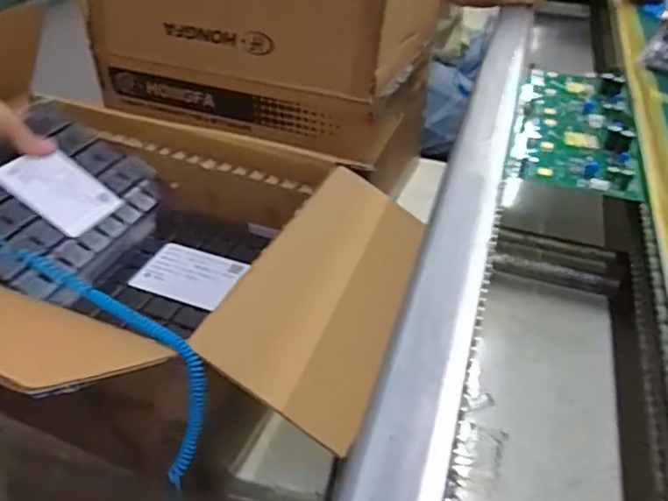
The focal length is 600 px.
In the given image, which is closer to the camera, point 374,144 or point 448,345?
point 448,345

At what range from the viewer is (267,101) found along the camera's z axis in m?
0.732

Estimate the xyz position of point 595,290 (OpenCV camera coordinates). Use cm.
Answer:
(23.9, 3.6, 54.6)

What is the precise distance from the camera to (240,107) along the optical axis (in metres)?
0.756

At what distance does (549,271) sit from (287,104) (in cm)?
36.3

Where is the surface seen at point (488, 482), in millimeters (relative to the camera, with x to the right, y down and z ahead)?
(108, 161, 415)

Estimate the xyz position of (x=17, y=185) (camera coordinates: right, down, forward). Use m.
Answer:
(-0.304, -0.063, 0.575)

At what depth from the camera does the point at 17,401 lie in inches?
22.83

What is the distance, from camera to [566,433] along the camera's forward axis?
448 mm

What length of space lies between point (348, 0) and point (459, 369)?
0.453 m

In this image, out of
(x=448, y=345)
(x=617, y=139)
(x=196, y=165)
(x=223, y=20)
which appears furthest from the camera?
(x=223, y=20)

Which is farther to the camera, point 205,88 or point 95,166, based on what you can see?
point 205,88

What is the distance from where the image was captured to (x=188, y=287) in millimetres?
582

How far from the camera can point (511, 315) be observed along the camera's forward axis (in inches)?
21.56

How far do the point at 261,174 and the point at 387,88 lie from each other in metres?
0.185

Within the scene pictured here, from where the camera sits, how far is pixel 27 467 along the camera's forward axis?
627 mm

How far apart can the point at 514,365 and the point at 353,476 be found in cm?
24.6

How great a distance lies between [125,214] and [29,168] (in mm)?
100

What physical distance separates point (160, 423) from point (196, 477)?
0.094 m

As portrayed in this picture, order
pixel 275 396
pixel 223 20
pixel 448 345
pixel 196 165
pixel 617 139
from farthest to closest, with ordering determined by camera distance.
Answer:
pixel 223 20, pixel 196 165, pixel 617 139, pixel 275 396, pixel 448 345

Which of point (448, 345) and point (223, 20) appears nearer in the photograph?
point (448, 345)

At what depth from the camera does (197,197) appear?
66.7 cm

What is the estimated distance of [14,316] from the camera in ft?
1.429
